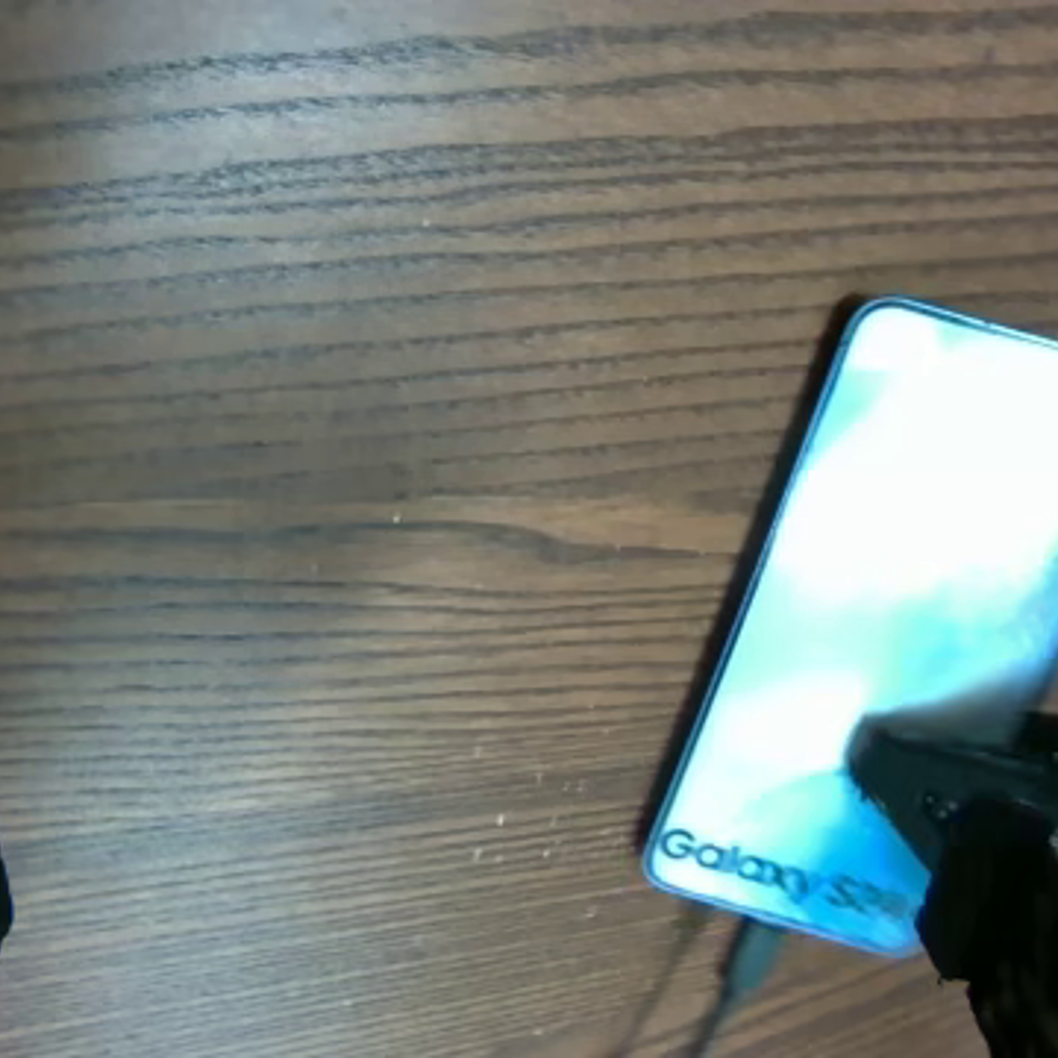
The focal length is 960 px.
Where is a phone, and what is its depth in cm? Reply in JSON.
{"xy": [991, 436], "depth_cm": 22.7}
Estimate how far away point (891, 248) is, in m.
0.22
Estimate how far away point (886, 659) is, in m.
0.24
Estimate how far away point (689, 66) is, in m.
0.18
